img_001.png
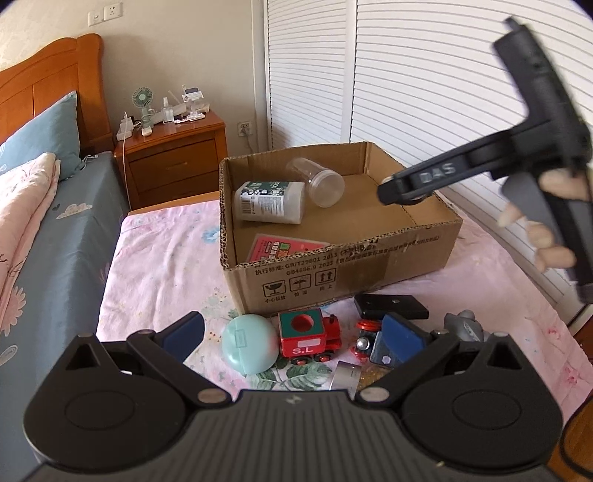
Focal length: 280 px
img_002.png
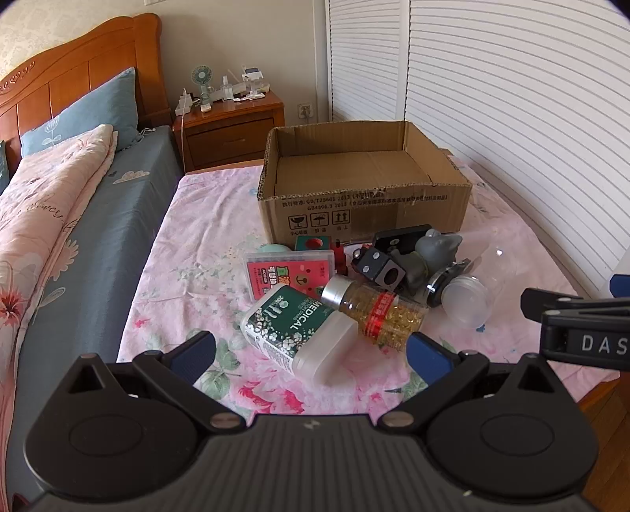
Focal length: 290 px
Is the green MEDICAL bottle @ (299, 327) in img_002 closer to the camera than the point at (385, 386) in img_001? No
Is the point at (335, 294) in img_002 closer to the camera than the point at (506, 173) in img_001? No
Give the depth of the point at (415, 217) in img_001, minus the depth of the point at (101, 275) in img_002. -4.6 in
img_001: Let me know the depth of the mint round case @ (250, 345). 8.8 in
